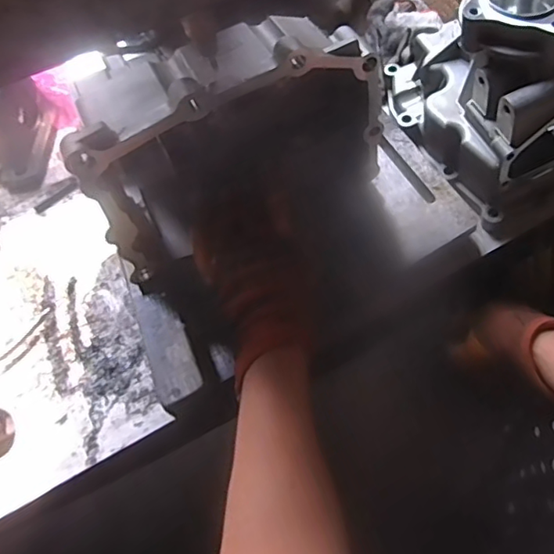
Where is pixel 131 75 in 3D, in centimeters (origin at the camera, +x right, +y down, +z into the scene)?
(-10.3, -15.2, 41.3)

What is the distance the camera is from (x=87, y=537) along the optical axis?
102.2 cm

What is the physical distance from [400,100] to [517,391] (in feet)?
1.094

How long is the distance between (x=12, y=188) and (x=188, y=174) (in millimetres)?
281

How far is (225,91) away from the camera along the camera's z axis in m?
0.376

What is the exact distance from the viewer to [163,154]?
0.496 metres

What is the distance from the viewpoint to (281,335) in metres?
0.461

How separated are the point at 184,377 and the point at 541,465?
30.9cm

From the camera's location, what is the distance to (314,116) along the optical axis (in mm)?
490

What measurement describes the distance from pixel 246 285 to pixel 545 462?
0.298m

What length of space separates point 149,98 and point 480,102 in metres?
0.286

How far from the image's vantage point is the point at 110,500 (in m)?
1.061

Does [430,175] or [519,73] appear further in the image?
[430,175]

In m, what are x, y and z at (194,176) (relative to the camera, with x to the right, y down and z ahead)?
(-0.068, -0.095, 0.507)

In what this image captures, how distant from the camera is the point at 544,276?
2.617 feet

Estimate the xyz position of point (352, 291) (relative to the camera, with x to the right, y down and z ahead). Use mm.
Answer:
(79, 8, 553)

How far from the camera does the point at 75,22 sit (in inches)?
9.41

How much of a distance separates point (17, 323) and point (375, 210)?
353mm

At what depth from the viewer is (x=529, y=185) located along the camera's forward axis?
1.690 ft
